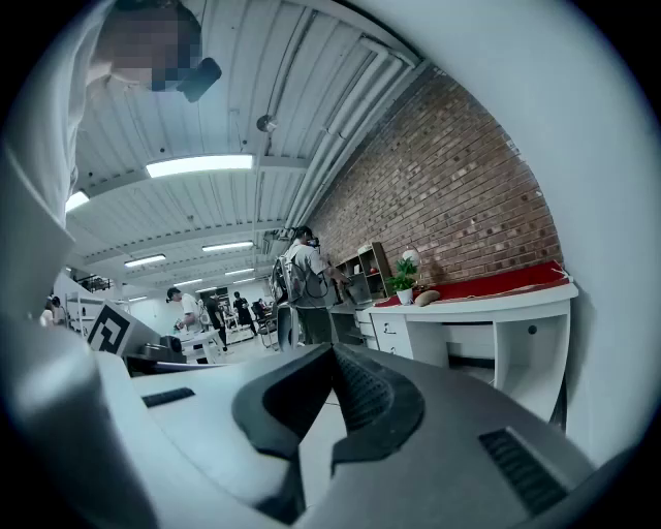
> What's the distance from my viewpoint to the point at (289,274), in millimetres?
Roughly 1396 millimetres.
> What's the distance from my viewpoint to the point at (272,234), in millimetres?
Roughly 4063 millimetres.
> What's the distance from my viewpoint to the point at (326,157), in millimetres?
Roughly 1751 millimetres.
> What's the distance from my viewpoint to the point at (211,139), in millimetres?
Roughly 1264 millimetres.
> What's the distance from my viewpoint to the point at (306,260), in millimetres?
Roughly 1394 millimetres.
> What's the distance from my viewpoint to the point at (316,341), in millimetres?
Roughly 1355 millimetres.
